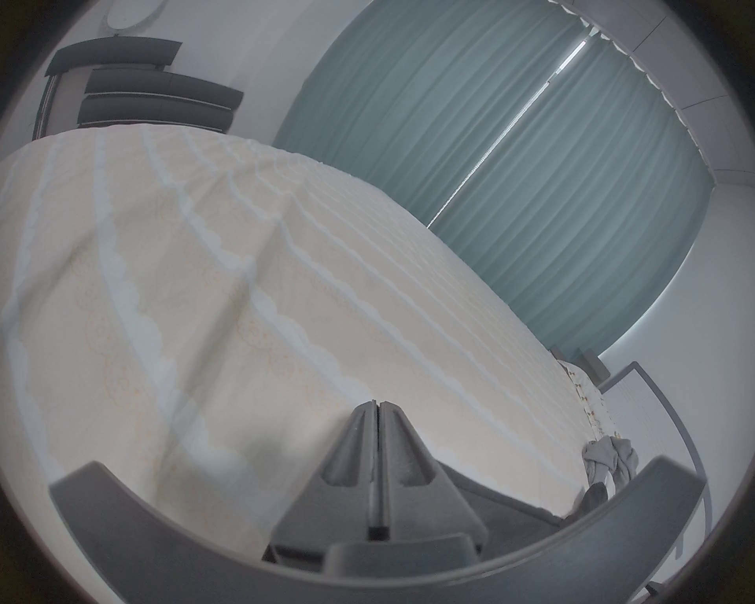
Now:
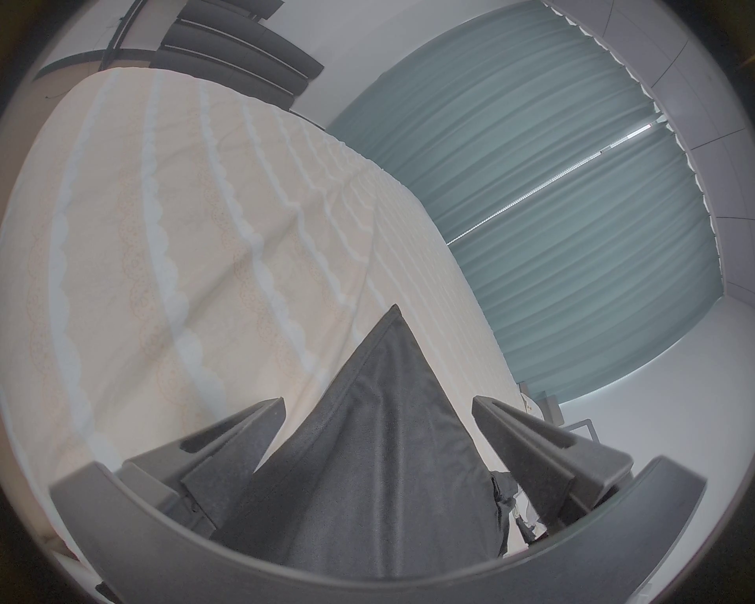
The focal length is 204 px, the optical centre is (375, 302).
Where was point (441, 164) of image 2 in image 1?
[393, 148]
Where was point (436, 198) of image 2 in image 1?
[400, 183]
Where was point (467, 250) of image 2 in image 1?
[451, 226]
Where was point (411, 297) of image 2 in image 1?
[379, 303]
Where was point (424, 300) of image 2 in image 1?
[408, 298]
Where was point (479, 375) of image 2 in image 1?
[519, 373]
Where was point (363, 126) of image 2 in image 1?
[304, 138]
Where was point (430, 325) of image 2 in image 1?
[429, 339]
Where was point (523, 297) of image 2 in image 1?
[526, 256]
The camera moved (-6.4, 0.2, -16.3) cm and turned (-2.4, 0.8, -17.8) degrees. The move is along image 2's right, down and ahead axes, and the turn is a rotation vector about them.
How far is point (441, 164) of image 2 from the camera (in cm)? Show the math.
Same point in image 1: (393, 148)
Lens distortion: too large to triangulate
Estimated depth ≈ 140.5 cm
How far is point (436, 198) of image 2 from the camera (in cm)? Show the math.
Same point in image 1: (400, 183)
Lens distortion: too large to triangulate
Estimated depth ≈ 148.7 cm
